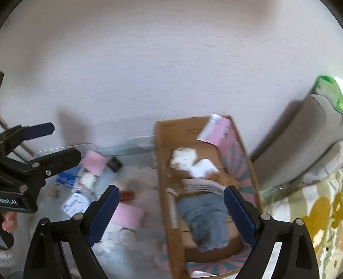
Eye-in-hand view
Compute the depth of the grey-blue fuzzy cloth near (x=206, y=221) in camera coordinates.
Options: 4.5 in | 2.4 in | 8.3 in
8.3 in
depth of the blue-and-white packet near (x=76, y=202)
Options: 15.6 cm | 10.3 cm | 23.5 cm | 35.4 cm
23.5 cm
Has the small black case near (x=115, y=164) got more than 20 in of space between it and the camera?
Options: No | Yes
No
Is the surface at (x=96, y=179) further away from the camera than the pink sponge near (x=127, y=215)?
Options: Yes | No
Yes
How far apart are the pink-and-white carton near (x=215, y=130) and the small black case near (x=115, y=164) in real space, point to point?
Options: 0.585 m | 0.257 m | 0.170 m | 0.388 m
0.257 m
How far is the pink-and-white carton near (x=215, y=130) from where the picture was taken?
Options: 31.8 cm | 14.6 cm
31.8 cm
